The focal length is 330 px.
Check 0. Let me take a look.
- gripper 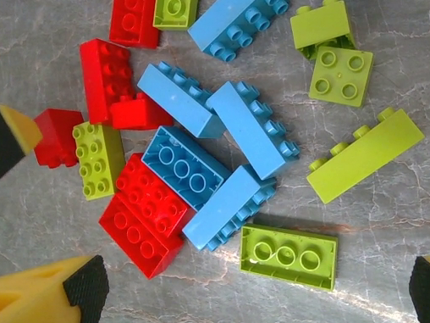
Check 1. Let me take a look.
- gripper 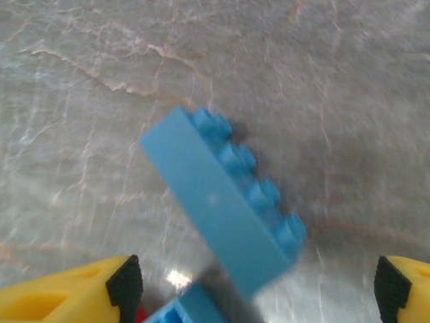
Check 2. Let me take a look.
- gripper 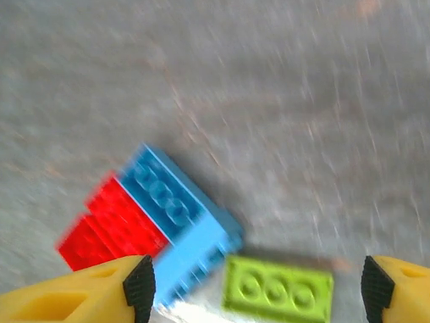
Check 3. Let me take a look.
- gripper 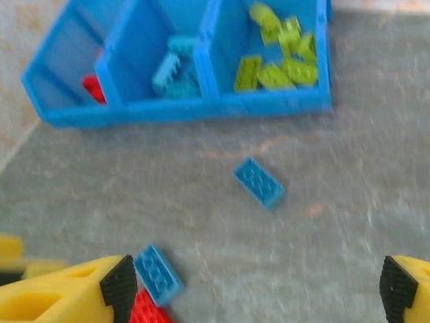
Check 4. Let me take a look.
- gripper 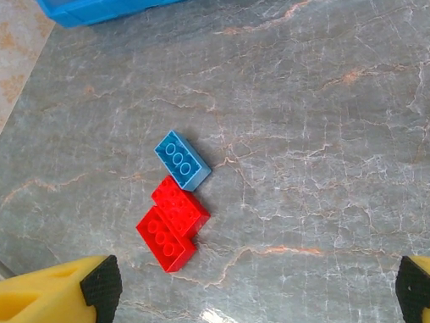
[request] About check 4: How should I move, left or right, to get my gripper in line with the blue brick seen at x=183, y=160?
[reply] left
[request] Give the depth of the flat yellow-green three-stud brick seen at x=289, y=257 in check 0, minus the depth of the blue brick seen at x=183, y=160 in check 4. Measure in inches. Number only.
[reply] -5
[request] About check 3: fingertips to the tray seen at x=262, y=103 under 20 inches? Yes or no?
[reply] yes
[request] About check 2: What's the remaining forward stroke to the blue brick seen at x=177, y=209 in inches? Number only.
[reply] 4
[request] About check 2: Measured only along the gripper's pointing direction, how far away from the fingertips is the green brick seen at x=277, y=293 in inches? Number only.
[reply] 3
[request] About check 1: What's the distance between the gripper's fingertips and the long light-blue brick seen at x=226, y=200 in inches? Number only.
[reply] 1
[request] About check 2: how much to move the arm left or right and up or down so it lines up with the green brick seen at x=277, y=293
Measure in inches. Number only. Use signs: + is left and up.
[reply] 0, -4
